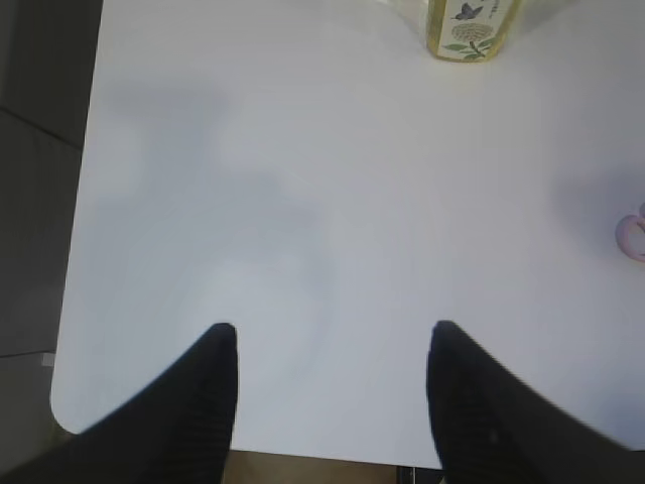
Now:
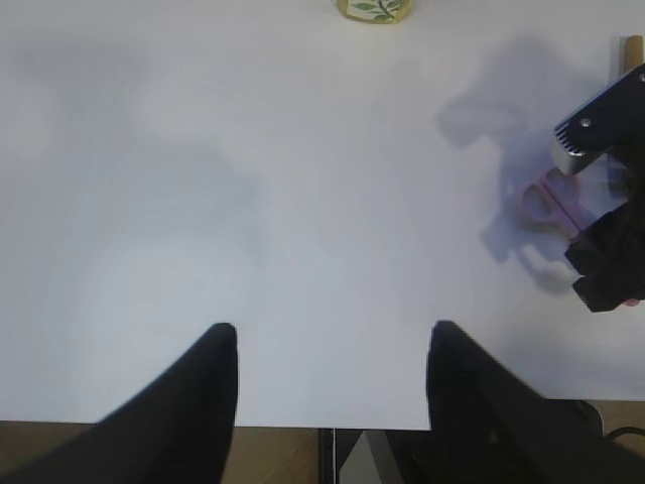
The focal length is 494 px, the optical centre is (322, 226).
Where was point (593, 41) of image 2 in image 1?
out of view
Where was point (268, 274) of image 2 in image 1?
[357, 307]
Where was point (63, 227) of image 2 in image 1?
[172, 258]
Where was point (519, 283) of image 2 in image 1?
[624, 325]
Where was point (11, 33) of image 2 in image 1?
[132, 85]
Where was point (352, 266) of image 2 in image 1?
[441, 301]
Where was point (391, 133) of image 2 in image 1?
[481, 168]
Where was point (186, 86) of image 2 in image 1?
[283, 128]
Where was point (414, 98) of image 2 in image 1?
[505, 133]
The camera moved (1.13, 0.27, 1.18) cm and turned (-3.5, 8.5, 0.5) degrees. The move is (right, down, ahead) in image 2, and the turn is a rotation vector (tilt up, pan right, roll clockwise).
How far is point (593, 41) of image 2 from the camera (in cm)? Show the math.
Match in image 1: out of view, so can't triangulate
Estimated depth ≈ 40.1 cm
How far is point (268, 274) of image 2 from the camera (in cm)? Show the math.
Match in image 1: (357, 307)
Lens distortion: small
With the camera's turn undone = (357, 307) rotated by (3.5, -8.5, -0.5) degrees = (284, 276)
Parallax in x = 284 − 268 = 16 px
Pixels from centre = 284 − 322 = -38 px
Depth = (focal length × move right − pixels from centre × move ahead) / parallax = (494 × 1.13 − (-38) × 1.18) / 16 = (558.22 − (-44.84)) / 16 = 603.06 / 16 = 37.7 cm
